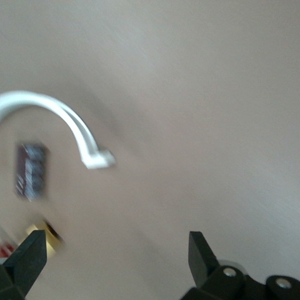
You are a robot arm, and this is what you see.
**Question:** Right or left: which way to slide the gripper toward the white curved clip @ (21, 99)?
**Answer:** From what I can see, left.

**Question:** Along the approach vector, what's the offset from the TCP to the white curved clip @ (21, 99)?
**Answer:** 12.3 cm or so.

